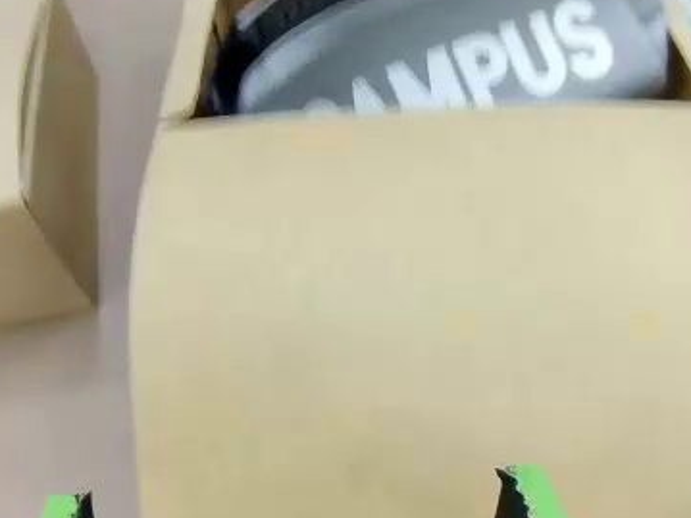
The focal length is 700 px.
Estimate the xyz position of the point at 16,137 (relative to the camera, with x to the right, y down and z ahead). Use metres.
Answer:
(-0.131, -0.051, 0.258)

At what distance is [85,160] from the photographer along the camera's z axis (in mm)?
348

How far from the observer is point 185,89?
0.910 feet

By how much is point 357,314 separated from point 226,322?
0.135ft

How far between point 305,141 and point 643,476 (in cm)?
16.1

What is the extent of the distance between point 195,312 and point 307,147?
0.075 meters

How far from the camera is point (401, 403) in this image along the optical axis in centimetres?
20.2

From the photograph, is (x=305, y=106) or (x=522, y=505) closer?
(x=522, y=505)

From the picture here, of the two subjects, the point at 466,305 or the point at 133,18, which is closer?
the point at 466,305

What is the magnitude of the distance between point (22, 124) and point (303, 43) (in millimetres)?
121

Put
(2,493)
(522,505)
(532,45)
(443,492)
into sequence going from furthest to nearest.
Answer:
(532,45) → (2,493) → (443,492) → (522,505)

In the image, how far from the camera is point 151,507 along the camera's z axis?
0.198 metres

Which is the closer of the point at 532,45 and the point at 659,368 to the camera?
the point at 659,368

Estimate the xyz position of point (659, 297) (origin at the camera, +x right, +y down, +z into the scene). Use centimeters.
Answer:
(10.0, 1.0, 20.7)

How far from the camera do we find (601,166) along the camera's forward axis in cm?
23.8

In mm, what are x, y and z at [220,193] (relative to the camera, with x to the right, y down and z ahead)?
(-43, -23, 241)

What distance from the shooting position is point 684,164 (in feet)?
0.772

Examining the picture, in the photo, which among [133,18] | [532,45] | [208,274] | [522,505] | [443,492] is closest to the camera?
[522,505]

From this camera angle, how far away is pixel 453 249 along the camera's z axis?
224 millimetres

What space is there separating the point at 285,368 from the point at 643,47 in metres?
0.217

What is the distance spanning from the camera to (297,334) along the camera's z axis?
8.40 inches

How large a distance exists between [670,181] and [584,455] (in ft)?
0.344

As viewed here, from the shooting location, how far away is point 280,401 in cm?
20.5
